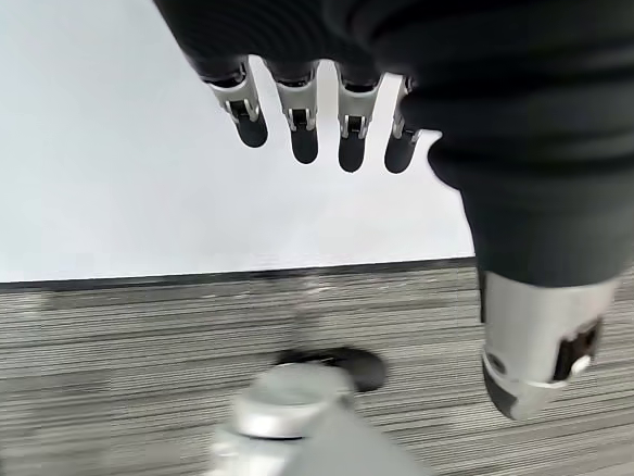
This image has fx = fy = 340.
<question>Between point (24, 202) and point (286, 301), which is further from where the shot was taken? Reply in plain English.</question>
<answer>Point (286, 301) sits farther back.</answer>
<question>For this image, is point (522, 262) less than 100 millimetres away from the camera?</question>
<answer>yes</answer>
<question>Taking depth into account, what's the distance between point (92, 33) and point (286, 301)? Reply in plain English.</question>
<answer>My estimate is 502 millimetres.</answer>
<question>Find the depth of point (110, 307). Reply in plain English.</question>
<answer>565 millimetres or so.</answer>
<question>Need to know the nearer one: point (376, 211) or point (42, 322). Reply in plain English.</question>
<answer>I'd say point (376, 211).</answer>
